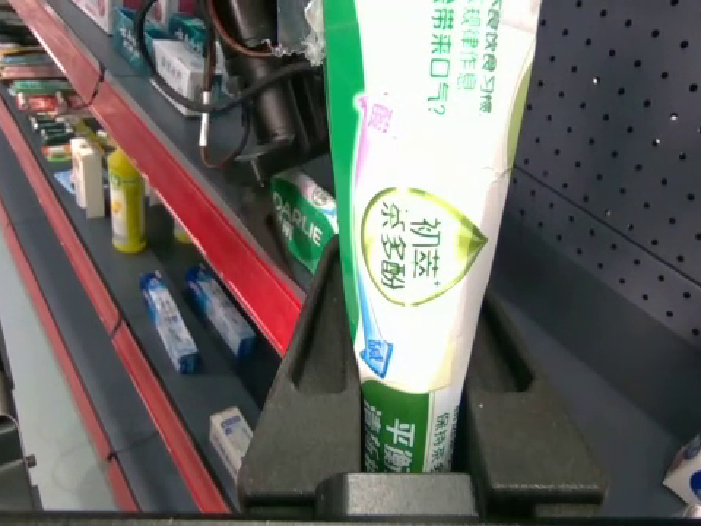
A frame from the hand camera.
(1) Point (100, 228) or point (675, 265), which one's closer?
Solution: point (675, 265)
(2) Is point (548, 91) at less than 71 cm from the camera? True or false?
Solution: true
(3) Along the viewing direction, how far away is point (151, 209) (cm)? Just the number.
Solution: 94.3
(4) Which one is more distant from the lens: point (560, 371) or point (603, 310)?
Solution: point (603, 310)
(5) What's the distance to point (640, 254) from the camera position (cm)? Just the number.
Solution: 43.5
